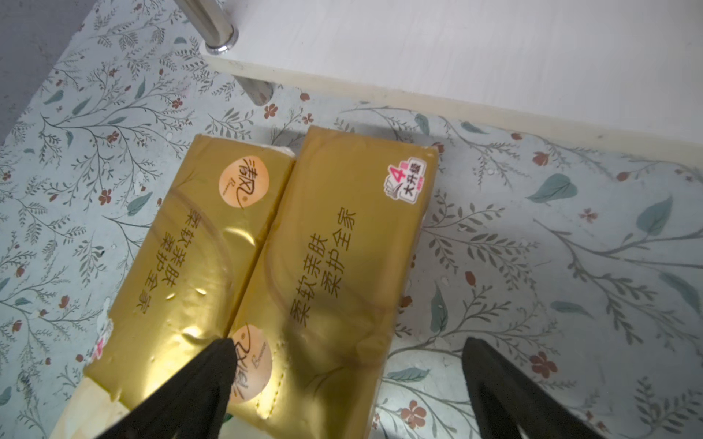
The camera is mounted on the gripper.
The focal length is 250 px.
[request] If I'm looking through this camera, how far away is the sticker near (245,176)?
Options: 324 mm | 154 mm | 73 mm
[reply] 154 mm
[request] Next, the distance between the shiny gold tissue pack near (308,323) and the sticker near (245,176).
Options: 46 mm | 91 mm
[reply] 91 mm
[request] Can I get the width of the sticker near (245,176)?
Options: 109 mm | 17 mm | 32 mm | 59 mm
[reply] 32 mm
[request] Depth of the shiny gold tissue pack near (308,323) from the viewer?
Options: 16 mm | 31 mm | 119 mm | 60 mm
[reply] 119 mm
